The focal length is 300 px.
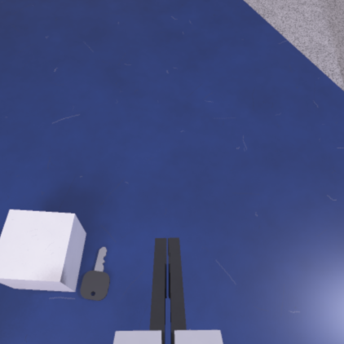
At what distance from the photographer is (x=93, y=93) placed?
0.379 m

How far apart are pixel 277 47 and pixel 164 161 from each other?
273 mm

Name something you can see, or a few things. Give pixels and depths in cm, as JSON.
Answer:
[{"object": "cube", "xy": [39, 251], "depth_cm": 22.7}, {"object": "key", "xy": [96, 279], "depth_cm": 26.7}]

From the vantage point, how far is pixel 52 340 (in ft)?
0.804

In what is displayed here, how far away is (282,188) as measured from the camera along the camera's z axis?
33.0 centimetres

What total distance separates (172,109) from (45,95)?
162 mm

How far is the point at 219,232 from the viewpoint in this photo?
300 millimetres

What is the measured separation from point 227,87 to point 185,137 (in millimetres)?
106

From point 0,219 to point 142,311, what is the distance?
0.164 m

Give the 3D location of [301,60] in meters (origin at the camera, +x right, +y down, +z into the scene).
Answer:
(0.192, -0.167, 0.439)

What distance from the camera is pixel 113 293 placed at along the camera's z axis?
0.265 meters

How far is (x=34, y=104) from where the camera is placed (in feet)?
1.193

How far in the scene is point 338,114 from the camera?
39.0cm

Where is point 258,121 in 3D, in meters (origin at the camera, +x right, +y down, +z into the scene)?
(0.109, -0.065, 0.375)

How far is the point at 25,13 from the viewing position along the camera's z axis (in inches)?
17.69
